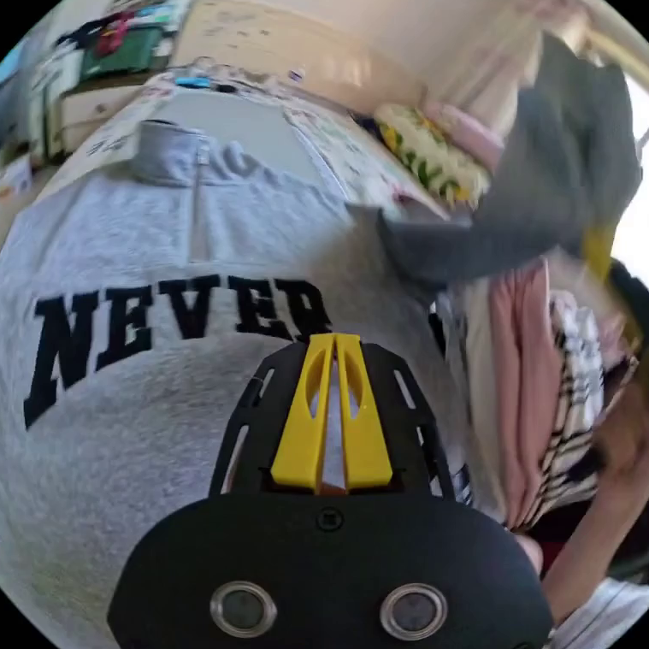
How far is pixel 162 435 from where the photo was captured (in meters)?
0.150

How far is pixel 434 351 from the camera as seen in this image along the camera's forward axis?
1.145ft

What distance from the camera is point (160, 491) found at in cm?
12.6

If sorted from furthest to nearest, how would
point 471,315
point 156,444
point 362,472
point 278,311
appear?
point 471,315
point 278,311
point 156,444
point 362,472

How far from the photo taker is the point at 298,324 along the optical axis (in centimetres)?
26.0

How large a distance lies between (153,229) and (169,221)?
27 millimetres

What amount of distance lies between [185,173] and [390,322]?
15.44 inches

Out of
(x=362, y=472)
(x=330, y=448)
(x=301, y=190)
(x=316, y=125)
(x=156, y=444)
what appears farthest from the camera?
(x=316, y=125)

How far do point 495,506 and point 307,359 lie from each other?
377 millimetres

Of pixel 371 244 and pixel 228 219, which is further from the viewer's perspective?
pixel 371 244

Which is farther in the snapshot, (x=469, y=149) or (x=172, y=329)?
(x=469, y=149)

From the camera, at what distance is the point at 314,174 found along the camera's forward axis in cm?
51.8

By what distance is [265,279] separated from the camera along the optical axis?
271mm

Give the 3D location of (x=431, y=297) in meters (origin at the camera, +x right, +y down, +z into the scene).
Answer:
(0.191, -0.050, 0.401)

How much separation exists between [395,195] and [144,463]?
85.1 cm

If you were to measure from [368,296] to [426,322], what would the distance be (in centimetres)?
11.5

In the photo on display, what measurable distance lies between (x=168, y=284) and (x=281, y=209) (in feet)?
0.755

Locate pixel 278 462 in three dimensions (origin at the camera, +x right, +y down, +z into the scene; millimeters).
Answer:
(-14, 41, 63)

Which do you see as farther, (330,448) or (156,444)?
(330,448)

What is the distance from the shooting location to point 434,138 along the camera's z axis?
1.020 metres

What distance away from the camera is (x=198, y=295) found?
8.78 inches

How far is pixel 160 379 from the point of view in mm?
169

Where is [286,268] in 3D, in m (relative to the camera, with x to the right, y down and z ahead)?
(-0.048, -0.072, 0.298)
